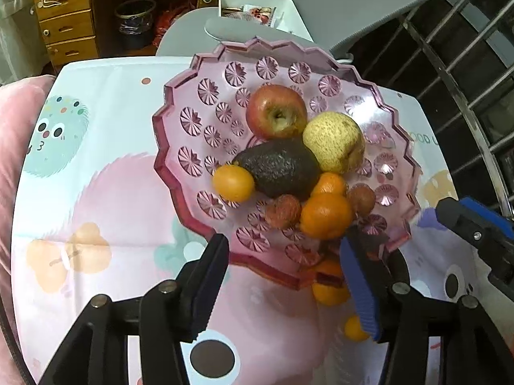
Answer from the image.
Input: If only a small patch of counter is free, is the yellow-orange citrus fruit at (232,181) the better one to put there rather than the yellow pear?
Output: yes
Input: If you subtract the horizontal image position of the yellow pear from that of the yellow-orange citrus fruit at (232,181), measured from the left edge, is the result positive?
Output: no
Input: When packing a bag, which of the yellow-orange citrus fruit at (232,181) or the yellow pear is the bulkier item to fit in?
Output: the yellow pear
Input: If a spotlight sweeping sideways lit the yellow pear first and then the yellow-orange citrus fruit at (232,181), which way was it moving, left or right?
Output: left
